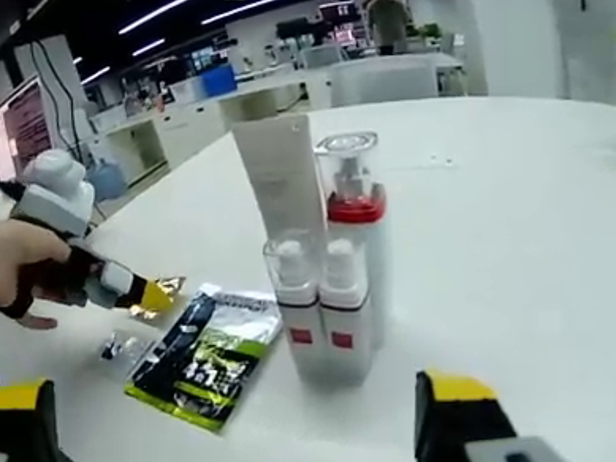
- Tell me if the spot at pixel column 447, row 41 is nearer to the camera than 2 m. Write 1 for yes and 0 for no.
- 0
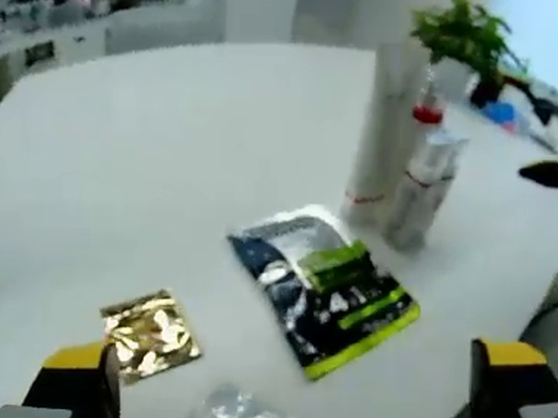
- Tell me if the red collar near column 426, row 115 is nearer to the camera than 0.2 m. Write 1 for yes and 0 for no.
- 0
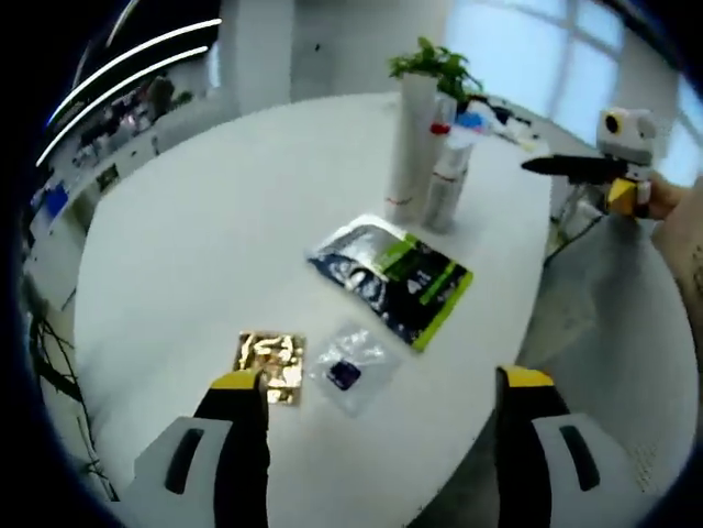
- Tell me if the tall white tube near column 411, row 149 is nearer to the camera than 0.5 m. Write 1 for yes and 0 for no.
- 1
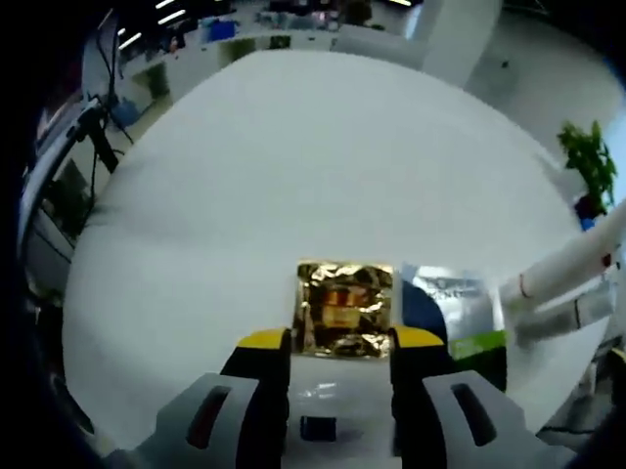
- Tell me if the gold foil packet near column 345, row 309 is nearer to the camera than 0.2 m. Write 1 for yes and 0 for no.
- 1
